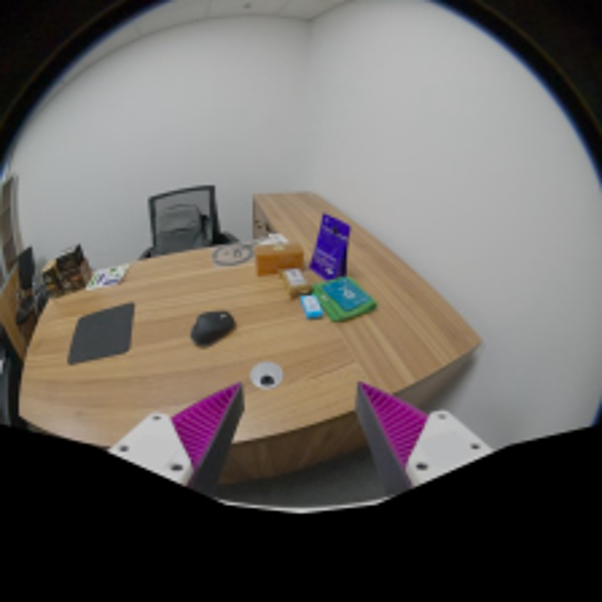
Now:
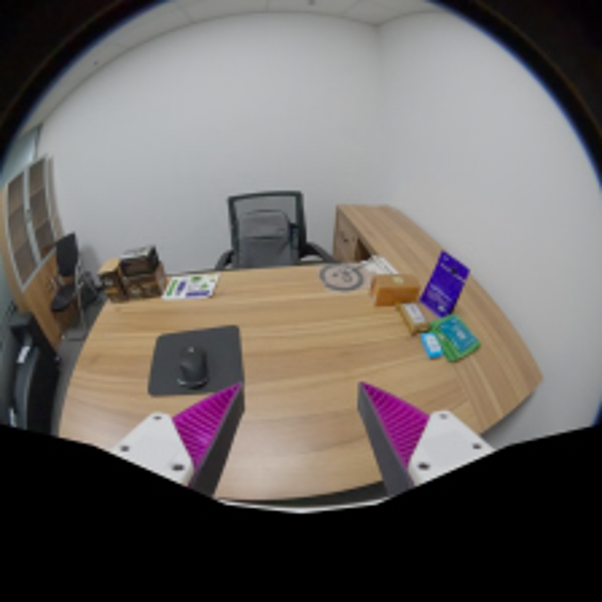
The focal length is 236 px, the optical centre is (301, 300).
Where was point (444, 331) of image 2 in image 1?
[328, 292]
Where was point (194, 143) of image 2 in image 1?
[128, 151]
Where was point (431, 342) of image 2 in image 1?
[309, 302]
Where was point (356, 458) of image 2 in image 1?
hidden
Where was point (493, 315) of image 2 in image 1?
[403, 278]
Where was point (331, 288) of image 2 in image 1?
[220, 264]
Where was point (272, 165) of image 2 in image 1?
[196, 164]
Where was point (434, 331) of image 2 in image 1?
[315, 293]
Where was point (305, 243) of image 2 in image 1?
[218, 233]
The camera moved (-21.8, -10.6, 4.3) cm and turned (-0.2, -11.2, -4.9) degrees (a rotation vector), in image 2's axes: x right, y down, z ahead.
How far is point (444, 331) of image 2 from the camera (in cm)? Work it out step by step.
In image 1: (328, 292)
Lens distortion: too large to triangulate
Depth ≈ 60.0 cm
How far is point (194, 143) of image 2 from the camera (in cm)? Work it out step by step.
In image 1: (128, 151)
Lens distortion: too large to triangulate
Depth ≈ 134.3 cm
